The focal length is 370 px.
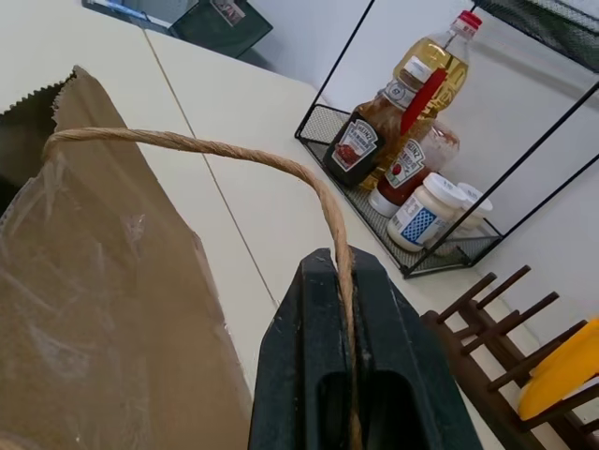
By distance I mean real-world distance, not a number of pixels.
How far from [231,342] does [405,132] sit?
1.254 feet

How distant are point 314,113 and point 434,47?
0.196 metres

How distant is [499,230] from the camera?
0.540 metres

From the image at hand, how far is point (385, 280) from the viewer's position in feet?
0.243

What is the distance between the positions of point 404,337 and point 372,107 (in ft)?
1.562

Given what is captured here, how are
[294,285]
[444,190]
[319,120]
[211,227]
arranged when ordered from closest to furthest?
[294,285] < [211,227] < [444,190] < [319,120]

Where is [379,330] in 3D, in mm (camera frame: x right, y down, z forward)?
(15, 18, 63)

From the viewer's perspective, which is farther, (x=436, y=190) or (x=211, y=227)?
(x=436, y=190)

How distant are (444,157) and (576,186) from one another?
0.173 metres

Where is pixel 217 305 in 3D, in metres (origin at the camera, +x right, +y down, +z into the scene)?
(-0.057, 0.059, 0.272)

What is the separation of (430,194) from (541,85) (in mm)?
227

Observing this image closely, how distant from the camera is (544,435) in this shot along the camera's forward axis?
1.149 ft

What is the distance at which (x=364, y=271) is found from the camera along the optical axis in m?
0.076

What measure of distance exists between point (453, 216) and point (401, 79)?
0.609ft

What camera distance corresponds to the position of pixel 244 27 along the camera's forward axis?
96.0cm

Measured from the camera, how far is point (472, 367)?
13.84 inches

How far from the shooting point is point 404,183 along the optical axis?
50.5cm

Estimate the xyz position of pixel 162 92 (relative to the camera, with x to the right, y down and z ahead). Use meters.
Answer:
(-0.174, -0.175, 0.484)

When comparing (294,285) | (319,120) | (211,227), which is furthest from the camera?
(319,120)

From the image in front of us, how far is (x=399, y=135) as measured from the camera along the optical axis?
0.500m

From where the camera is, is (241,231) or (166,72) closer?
(241,231)

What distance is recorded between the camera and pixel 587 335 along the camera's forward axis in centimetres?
27.4

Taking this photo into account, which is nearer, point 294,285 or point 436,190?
point 294,285
